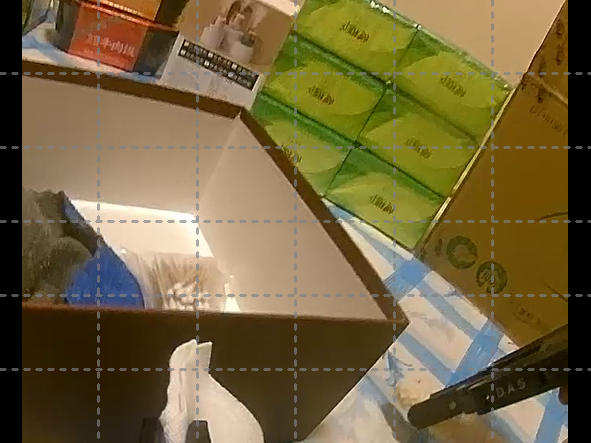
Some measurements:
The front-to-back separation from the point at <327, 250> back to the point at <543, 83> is 8.3 in.
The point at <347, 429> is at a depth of 14.6 in.
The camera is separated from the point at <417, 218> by 26.5 in.
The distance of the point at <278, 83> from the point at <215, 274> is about 12.0 in.
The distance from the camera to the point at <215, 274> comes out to 16.9 in.
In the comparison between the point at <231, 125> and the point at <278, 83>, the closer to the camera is the point at <231, 125>.
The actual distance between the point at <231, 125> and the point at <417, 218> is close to 12.2 in.
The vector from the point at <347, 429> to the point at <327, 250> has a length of 5.1 in.
